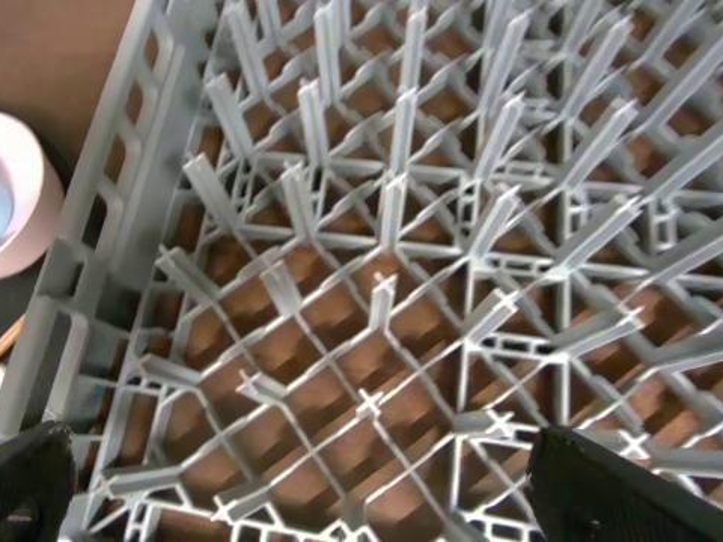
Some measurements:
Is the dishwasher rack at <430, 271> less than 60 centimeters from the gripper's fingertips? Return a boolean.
true
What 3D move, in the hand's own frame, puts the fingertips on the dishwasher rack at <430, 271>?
7.9 centimeters right; 5.8 centimeters down; 21.1 centimeters forward
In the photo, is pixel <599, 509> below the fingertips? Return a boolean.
true
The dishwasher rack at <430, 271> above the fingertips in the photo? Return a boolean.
true
